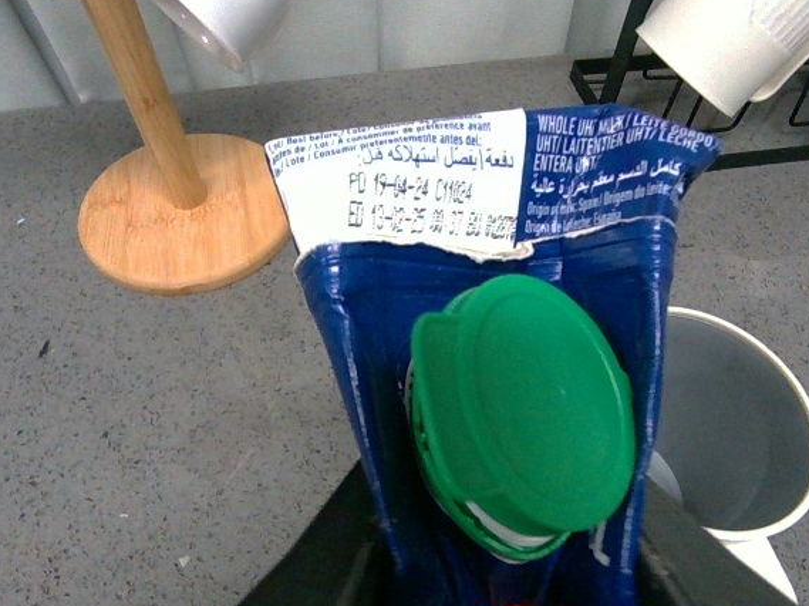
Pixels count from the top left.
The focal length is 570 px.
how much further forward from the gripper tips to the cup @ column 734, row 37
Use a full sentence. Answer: Counting only the direction the gripper points, the cup @ column 734, row 37 is ahead of the jaw tips by 10.5 in.
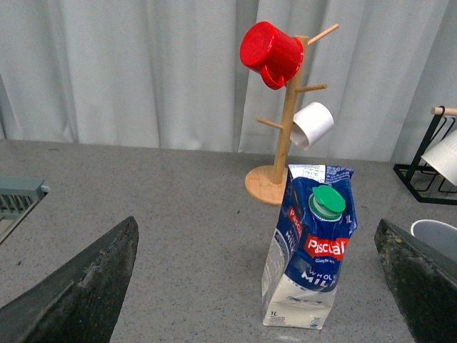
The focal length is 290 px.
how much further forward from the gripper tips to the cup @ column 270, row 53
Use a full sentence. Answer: Counting only the direction the gripper points, the cup @ column 270, row 53 is ahead of the jaw tips by 13.3 in.
